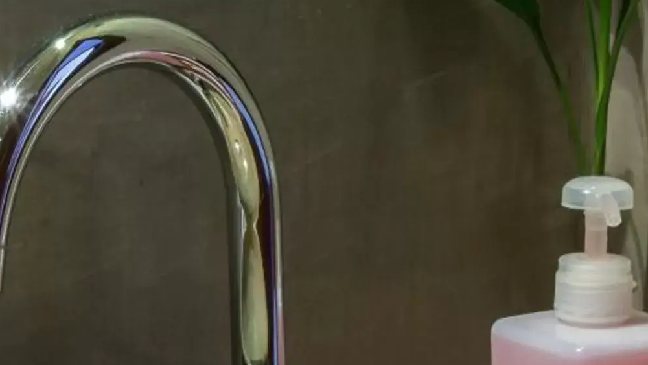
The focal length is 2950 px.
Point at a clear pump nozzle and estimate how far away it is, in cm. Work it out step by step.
Position in the image: (595, 263)
Edges: (591, 323), (601, 176)
Size in pixels = sqrt((601 - 591)^2 + (323 - 176)^2) = 147 px
Physical size ≈ 6.3 cm
Distance from the camera = focal length * physical size / size in pixels = 2950 * 6.3 / 147 = 126.4 cm
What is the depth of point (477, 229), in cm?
141.3
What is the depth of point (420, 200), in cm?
138.5
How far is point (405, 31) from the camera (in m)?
1.360
